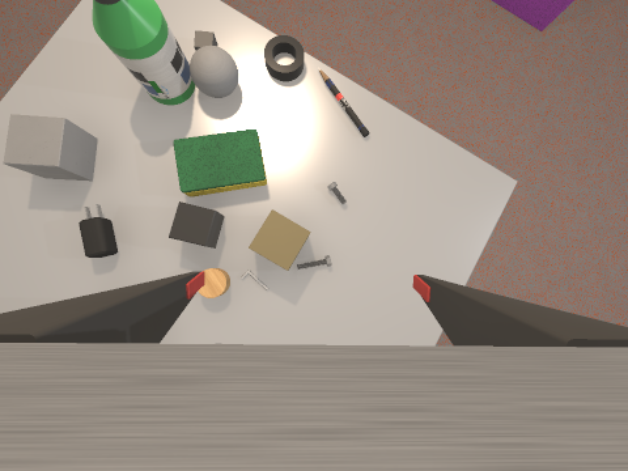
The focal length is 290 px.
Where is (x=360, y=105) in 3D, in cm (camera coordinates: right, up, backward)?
(6.4, 18.0, -40.4)

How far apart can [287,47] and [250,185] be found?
195mm

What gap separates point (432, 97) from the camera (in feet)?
4.401

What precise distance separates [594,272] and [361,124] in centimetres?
155.5

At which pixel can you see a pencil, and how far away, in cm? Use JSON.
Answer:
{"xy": [344, 104], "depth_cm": 39.3}

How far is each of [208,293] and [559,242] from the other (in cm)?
157.3

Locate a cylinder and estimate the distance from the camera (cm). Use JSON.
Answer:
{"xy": [215, 283], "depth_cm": 34.7}

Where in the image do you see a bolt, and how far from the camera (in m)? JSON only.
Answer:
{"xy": [336, 192], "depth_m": 0.380}

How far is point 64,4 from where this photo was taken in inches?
50.12

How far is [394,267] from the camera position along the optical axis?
38.5 cm

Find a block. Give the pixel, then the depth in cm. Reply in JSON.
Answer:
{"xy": [279, 240], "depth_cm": 32.8}

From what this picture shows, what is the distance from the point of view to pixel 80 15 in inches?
15.39

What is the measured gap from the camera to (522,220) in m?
1.312

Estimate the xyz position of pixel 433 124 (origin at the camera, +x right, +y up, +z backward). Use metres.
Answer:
(0.547, 0.505, -1.329)

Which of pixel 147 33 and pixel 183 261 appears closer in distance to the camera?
pixel 147 33

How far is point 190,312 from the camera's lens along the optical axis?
1.193ft

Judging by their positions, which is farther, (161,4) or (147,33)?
(161,4)

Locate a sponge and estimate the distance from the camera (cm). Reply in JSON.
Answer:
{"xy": [220, 162], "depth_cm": 35.5}

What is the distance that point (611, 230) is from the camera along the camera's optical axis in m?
1.335

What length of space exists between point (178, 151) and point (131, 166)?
2.93 inches

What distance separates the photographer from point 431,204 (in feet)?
1.301

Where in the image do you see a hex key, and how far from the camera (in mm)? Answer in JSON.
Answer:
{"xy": [254, 278], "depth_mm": 369}
